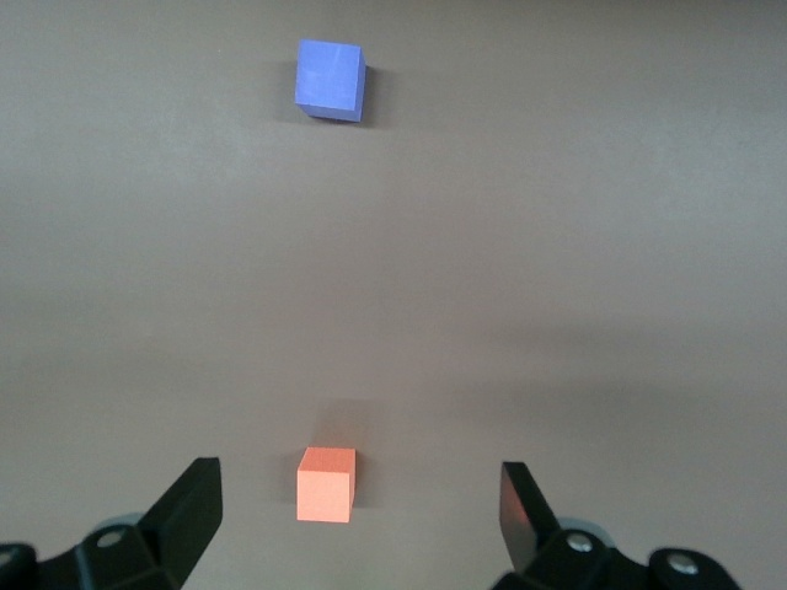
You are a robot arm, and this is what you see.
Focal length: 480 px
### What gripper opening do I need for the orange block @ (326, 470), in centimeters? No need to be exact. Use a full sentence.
The breadth of the orange block @ (326, 470) is about 6 centimeters.

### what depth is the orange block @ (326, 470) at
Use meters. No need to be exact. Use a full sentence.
The distance from the camera to the orange block @ (326, 470) is 0.54 meters.

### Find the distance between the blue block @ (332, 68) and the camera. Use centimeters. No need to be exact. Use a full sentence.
The distance between the lens and the blue block @ (332, 68) is 45 centimeters.

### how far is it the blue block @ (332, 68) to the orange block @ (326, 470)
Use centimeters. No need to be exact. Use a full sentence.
distance from the blue block @ (332, 68) to the orange block @ (326, 470) is roughly 42 centimeters

